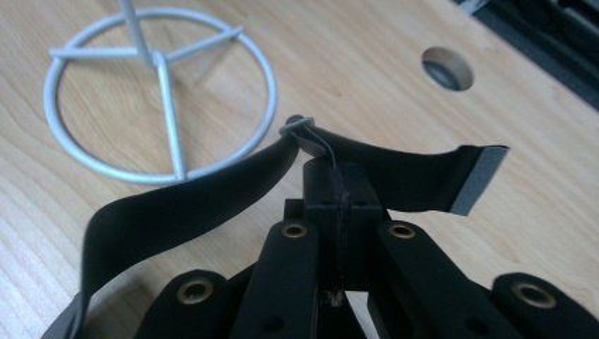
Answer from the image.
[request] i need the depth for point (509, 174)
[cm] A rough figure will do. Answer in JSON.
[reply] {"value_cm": 23}
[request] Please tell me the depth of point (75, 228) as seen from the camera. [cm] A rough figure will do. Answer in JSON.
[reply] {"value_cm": 16}
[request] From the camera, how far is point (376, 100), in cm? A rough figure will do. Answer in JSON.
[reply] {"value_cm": 23}
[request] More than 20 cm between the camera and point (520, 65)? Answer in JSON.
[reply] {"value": true}
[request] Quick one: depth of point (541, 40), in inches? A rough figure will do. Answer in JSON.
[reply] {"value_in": 54}
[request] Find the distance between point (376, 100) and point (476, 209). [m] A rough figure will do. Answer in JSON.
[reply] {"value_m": 0.10}
